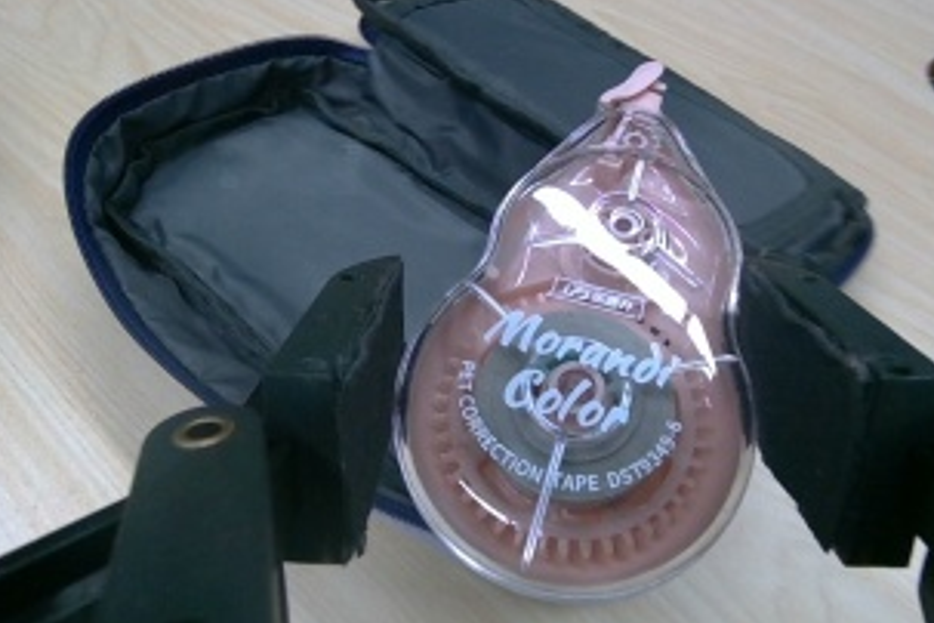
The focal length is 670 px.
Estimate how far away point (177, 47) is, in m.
0.313
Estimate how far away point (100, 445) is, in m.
0.207
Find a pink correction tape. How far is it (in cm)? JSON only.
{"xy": [577, 405], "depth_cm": 7.9}
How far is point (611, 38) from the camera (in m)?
0.309
